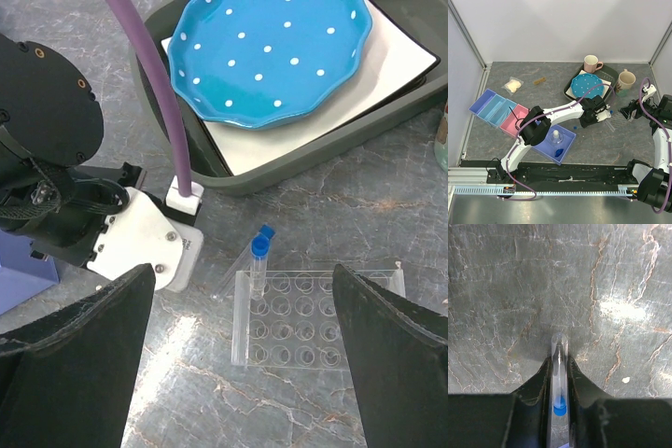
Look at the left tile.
What's the 3D distance the glossy blue plate at 268,56 to the rack at 310,322? No need to be exact. Answer: 25 cm.
Is the rack at 310,322 nearer to the camera than the glossy blue plate at 268,56, or the other way round? Answer: The rack.
From the camera, how far is the surface at 121,297? No need to be exact. Answer: 11 cm.
Work out how far the surface at 109,142 is from the camera's viewpoint. No need to be exact. Answer: 44 cm.
Is the white sheet at 389,65 in excess of 23 cm from the lens? (yes/no) Answer: Yes.
What's the z-distance of the surface at 274,161 from the camera? No need to be exact. Answer: 30 cm.
Along the viewing direction, how far away is the surface at 35,68? No need to be exact. Answer: 16 cm.
